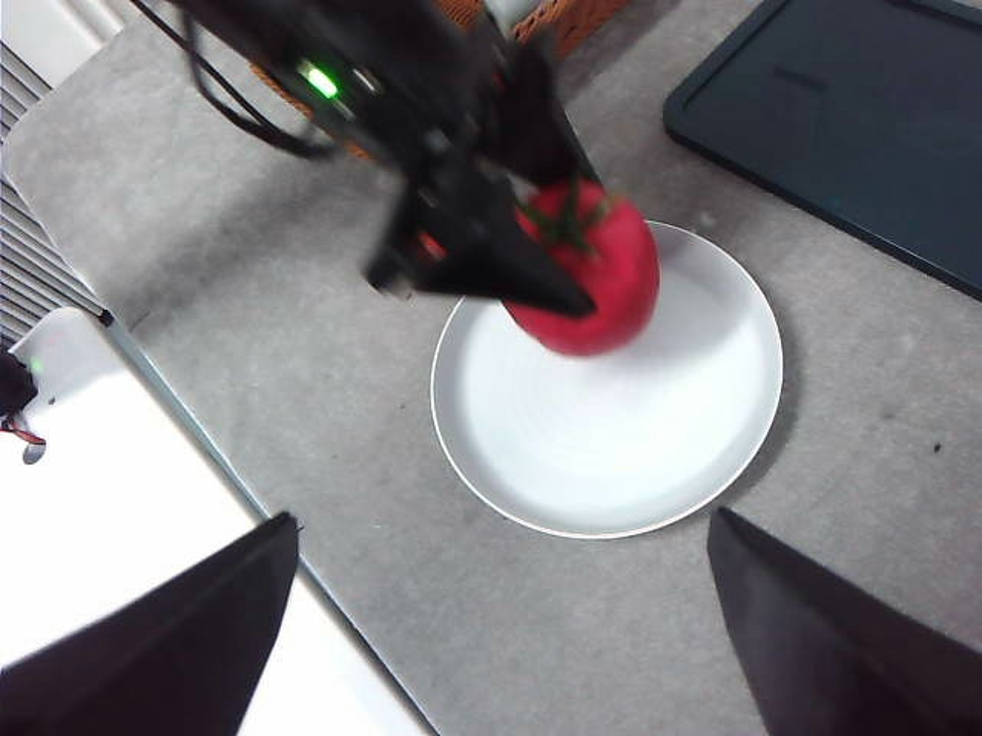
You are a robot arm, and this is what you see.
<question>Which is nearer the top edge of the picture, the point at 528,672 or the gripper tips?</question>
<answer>The gripper tips are nearer the top of the picture than the point at 528,672.</answer>
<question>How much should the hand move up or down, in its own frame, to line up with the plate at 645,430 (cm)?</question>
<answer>For the arm to point straight at the plate at 645,430, its up/down shift in the tool frame is 8.9 cm down.</answer>
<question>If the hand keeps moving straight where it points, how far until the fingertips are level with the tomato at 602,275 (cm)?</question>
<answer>19.2 cm in the pointing direction.</answer>
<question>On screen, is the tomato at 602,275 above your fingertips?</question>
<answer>Yes.</answer>
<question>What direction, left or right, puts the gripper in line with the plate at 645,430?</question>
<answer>Right, judging by the image.</answer>
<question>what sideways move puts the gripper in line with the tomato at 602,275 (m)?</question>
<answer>0.043 m to the right to line up with the tomato at 602,275.</answer>
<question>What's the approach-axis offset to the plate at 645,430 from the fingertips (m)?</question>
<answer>Around 0.218 m to go.</answer>
